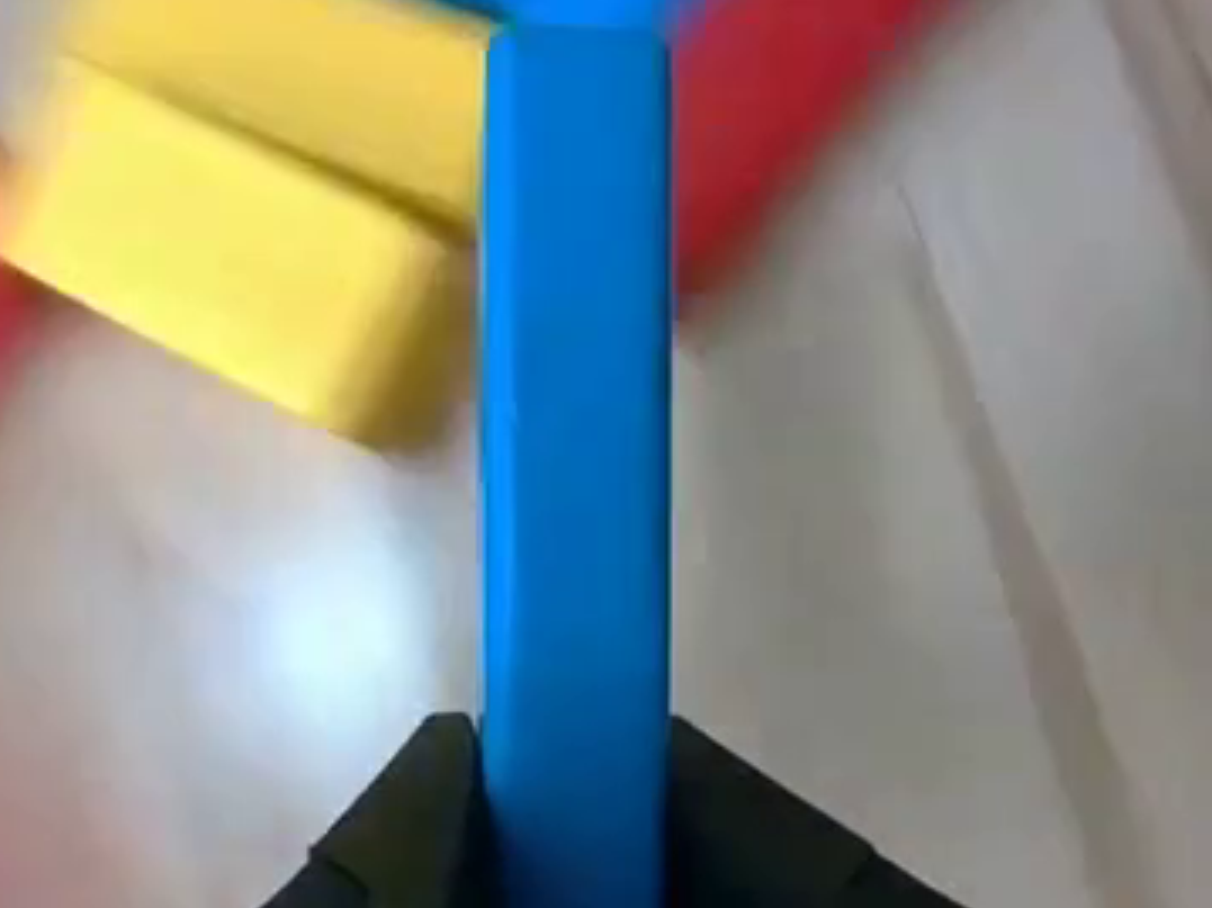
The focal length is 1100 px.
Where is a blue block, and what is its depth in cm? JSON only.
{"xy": [572, 477], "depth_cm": 8.1}
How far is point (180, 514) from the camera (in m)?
0.175
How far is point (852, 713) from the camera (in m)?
0.154
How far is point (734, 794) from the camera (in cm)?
8.6
